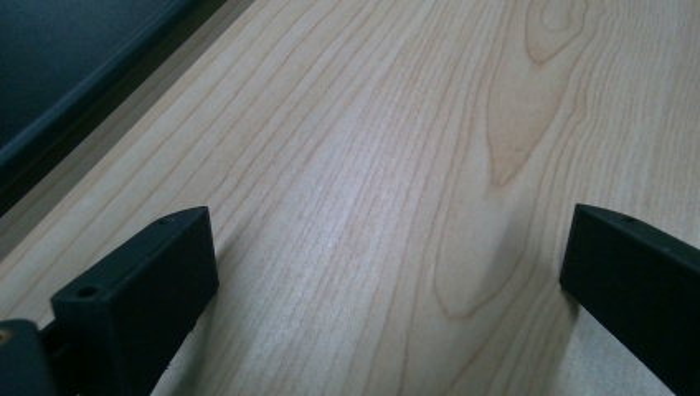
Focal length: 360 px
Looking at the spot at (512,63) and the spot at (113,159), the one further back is the spot at (512,63).
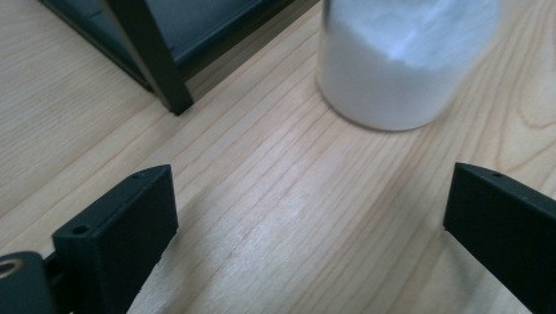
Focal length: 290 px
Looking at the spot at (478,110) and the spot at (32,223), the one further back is the spot at (478,110).
